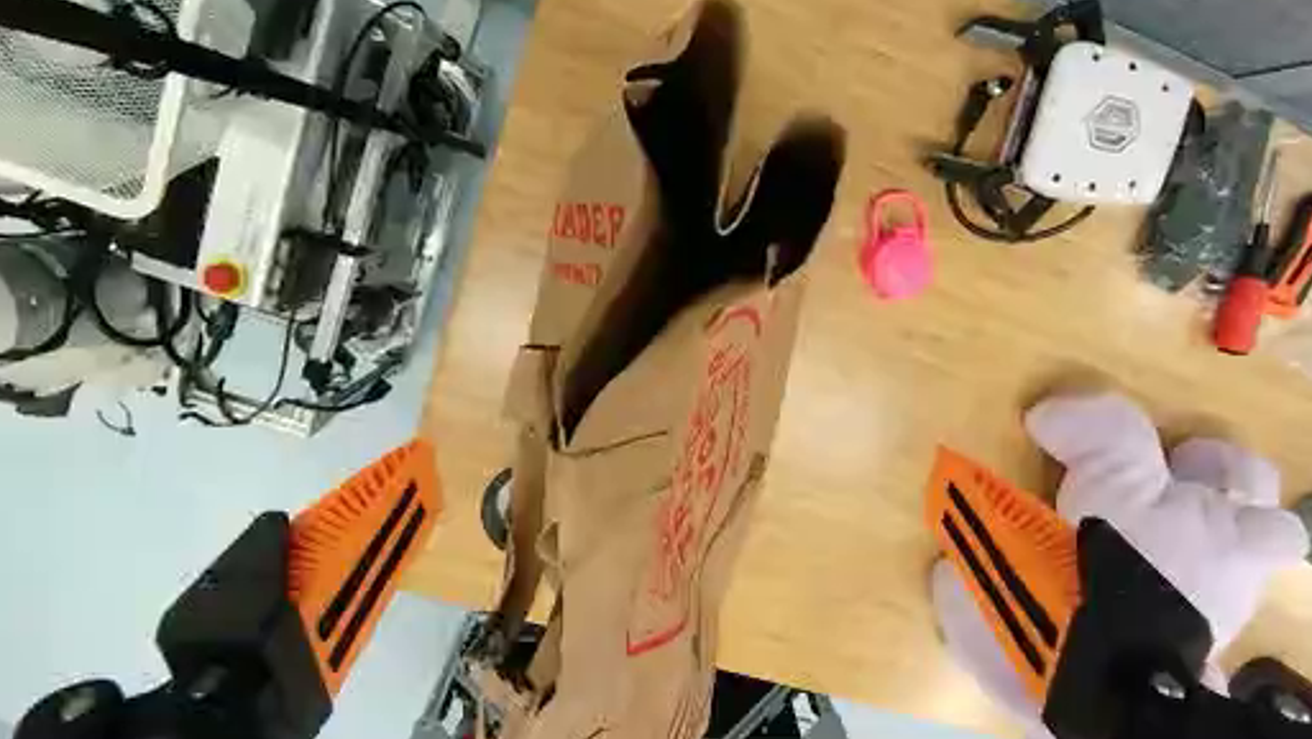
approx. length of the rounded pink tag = 8 cm.
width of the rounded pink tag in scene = 5 cm.
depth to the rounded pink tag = 46 cm.
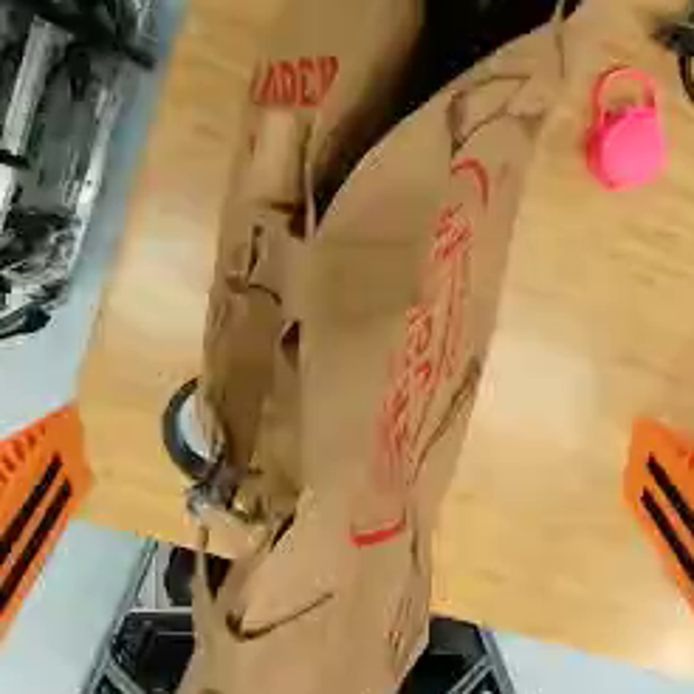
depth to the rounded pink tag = 46 cm.
